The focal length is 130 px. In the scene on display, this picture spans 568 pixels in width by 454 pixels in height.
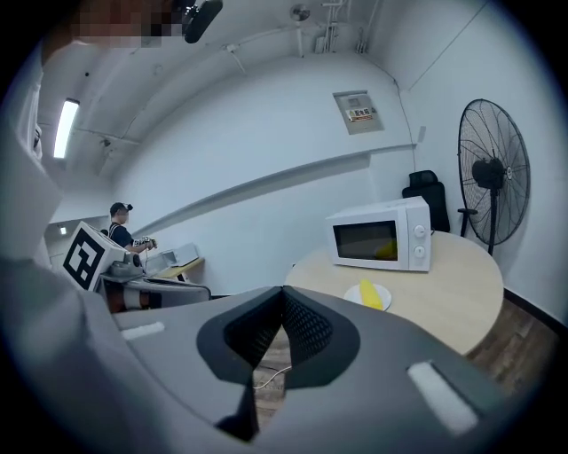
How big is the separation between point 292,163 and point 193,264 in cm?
180.6

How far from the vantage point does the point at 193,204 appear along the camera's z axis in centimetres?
159.5

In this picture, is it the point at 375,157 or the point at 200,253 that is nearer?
the point at 375,157

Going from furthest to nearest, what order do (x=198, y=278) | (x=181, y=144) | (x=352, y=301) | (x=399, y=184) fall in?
1. (x=198, y=278)
2. (x=181, y=144)
3. (x=399, y=184)
4. (x=352, y=301)

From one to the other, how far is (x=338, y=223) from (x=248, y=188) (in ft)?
4.145

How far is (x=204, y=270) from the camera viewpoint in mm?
1825

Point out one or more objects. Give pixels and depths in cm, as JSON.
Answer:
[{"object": "corn cob", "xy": [372, 295], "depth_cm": 34.4}]

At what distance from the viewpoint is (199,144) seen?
1412mm

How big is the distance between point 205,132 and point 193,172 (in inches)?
21.32

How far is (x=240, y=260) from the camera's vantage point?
170.1 centimetres

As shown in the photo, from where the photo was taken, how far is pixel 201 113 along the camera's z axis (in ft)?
4.398

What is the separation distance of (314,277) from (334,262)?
0.136 metres

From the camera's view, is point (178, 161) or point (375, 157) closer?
point (375, 157)

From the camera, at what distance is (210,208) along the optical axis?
1665 millimetres

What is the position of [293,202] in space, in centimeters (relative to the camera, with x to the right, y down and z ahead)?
(9.4, -23.6, 151.0)

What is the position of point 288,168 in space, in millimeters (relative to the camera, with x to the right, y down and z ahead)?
(39, -562, 1326)

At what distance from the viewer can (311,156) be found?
127.6 centimetres

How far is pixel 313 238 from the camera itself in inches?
60.18
